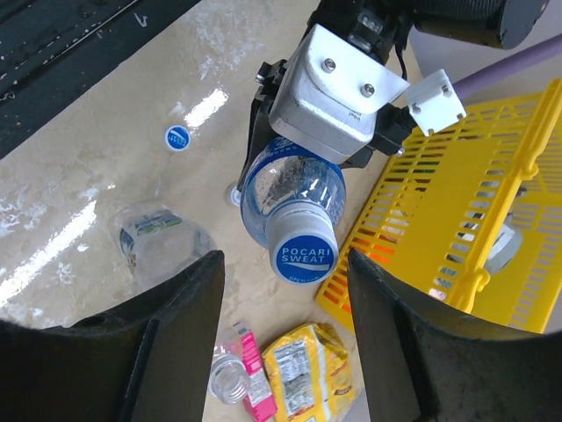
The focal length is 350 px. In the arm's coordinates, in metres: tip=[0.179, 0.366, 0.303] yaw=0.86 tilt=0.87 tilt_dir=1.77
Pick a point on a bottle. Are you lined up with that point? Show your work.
Bottle: pixel (293, 191)
Where the gripper would land if lowered straight down: (284, 257)
Error right in the image ~ 0.018 m
Error up in the image ~ 0.025 m
Image right, in the arm's axes = (cos(yaw), sin(yaw)) = (cos(0.86), sin(0.86)) = (0.652, 0.758)
Image up, in the arm's axes = (-sin(yaw), cos(yaw)) = (-0.758, 0.652)
Move = error right * image right + error up * image up = 0.018 * (0.652, 0.758) + 0.025 * (-0.758, 0.652) = (-0.007, 0.030) m
Target = tip + move = (0.179, 0.366) + (-0.007, 0.030) = (0.172, 0.396) m
Distance to move = sqrt((-0.007)**2 + 0.030**2) = 0.031 m
Lined up (within 0.02 m)? 0.031 >= 0.02, so no
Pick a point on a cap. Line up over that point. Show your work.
Cap: pixel (301, 237)
Where the gripper would land if lowered straight down: (284, 257)
Error right in the image ~ 0.003 m
Error up in the image ~ 0.010 m
Image right, in the arm's axes = (cos(yaw), sin(yaw)) = (cos(0.86), sin(0.86)) = (0.652, 0.758)
Image up, in the arm's axes = (-sin(yaw), cos(yaw)) = (-0.758, 0.652)
Move = error right * image right + error up * image up = 0.003 * (0.652, 0.758) + 0.010 * (-0.758, 0.652) = (-0.006, 0.009) m
Target = tip + move = (0.179, 0.366) + (-0.006, 0.009) = (0.173, 0.375) m
Distance to move = sqrt((-0.006)**2 + 0.009**2) = 0.011 m
Lined up before the move (within 0.02 m)? 0.011 < 0.02, so yes
